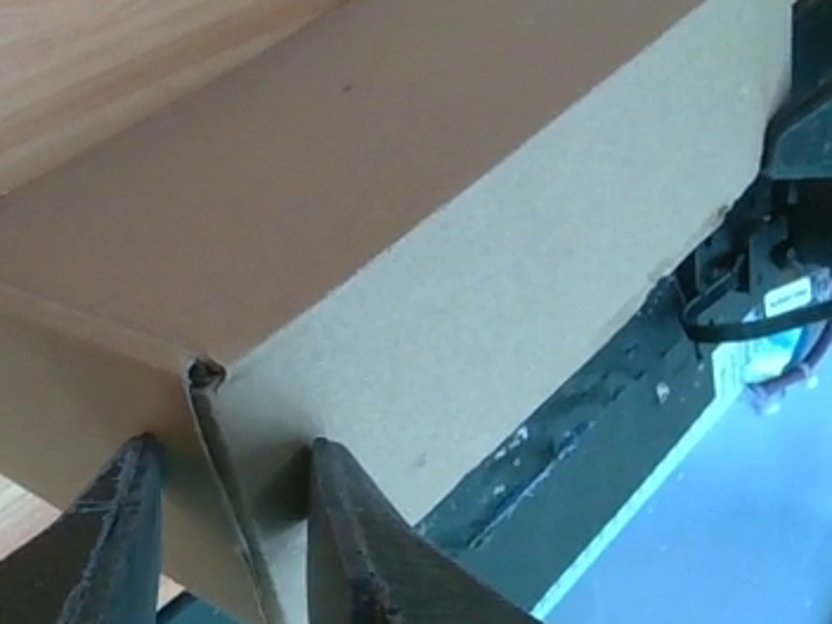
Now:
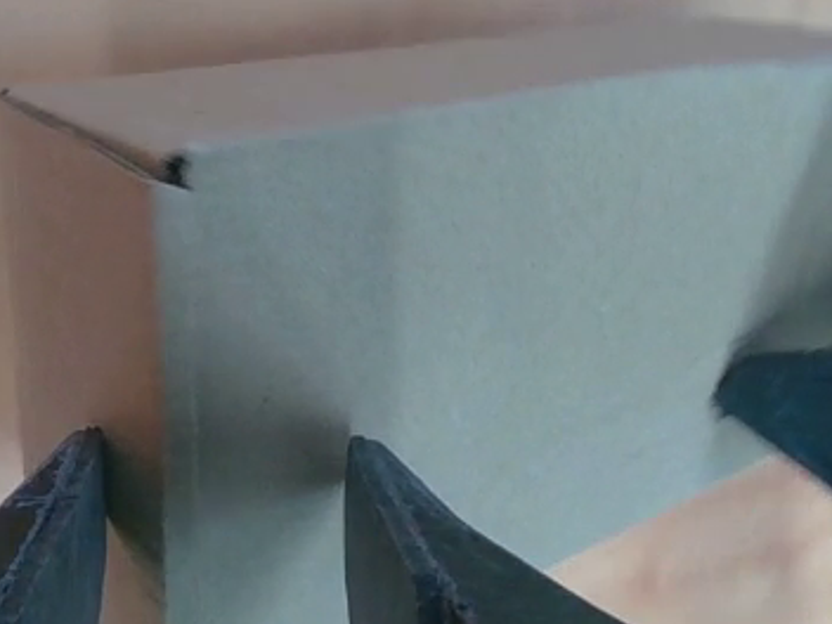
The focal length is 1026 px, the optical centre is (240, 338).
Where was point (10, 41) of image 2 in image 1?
out of view
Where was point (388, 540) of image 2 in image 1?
on the gripper
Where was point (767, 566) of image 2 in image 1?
out of view
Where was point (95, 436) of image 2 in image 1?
on the gripper
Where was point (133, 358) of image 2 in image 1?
moved
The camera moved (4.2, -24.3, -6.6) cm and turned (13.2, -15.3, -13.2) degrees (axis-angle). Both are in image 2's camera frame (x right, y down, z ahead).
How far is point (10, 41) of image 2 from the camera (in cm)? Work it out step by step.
Match in image 1: out of view, so can't triangulate
Estimated depth ≈ 21.7 cm
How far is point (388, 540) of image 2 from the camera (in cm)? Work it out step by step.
Match in image 1: it moves with the camera, so can't triangulate
Estimated depth ≈ 10.5 cm
